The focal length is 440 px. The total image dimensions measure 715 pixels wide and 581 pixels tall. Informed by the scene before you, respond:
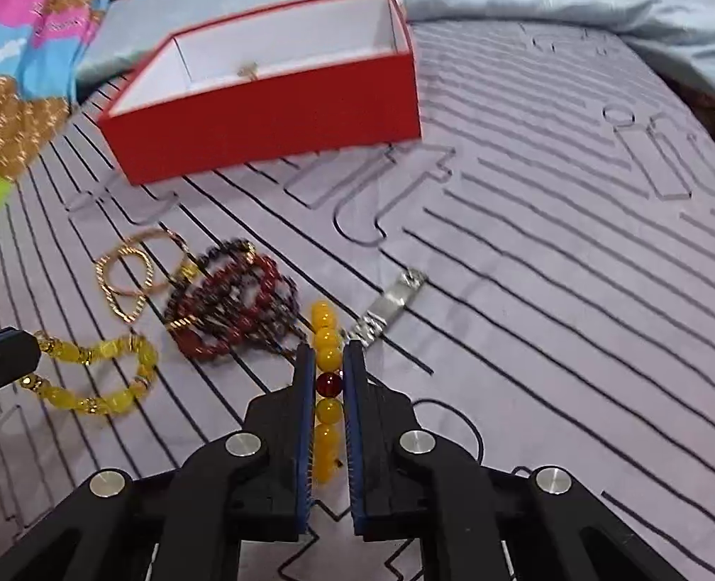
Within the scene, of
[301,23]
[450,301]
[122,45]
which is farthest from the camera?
[122,45]

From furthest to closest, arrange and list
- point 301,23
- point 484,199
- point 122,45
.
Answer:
point 122,45 → point 301,23 → point 484,199

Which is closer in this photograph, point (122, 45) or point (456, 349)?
point (456, 349)

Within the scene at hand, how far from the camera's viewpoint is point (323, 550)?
0.149 m

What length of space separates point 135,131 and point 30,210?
163 mm

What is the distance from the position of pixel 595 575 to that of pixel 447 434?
0.125 m

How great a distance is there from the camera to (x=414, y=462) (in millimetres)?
77

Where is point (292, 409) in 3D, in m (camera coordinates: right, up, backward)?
(-0.014, -0.026, -0.092)

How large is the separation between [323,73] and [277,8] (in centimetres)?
19.1

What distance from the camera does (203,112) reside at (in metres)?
0.262

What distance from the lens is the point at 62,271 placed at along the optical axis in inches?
10.50

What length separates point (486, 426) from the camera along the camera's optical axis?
171 mm

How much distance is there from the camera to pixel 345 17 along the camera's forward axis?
0.369 meters

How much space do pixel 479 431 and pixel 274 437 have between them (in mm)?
112

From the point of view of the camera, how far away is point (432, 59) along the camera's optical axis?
35.8 cm

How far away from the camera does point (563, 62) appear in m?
0.331

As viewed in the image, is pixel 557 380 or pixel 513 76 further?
pixel 513 76

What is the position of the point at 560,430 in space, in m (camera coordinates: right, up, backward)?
(0.084, -0.059, -0.163)

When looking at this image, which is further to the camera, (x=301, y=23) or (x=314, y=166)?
(x=301, y=23)

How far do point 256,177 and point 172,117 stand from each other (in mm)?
73

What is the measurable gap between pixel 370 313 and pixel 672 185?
21.3 centimetres

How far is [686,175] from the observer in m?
0.228

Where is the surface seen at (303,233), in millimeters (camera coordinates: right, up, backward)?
(-31, 33, -252)
